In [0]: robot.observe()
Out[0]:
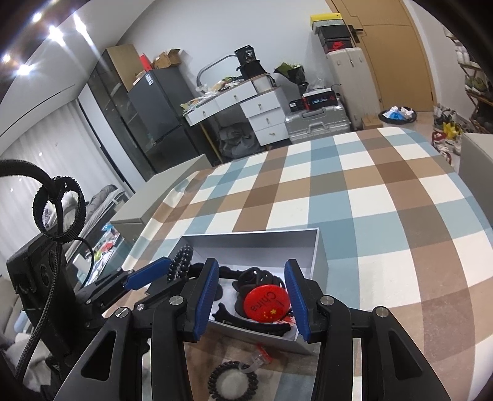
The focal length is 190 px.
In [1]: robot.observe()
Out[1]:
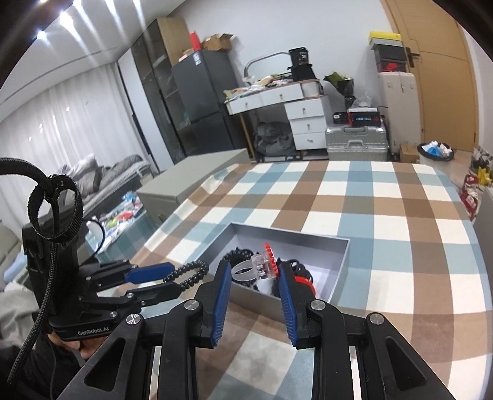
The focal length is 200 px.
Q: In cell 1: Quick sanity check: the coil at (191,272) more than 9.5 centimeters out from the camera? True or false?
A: True
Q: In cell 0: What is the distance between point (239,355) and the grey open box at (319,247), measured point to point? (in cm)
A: 13.2
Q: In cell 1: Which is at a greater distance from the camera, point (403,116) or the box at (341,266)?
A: point (403,116)
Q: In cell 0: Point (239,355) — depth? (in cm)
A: 15.1
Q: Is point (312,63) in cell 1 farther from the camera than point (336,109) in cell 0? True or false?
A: True
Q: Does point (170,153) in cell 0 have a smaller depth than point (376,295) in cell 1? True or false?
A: False
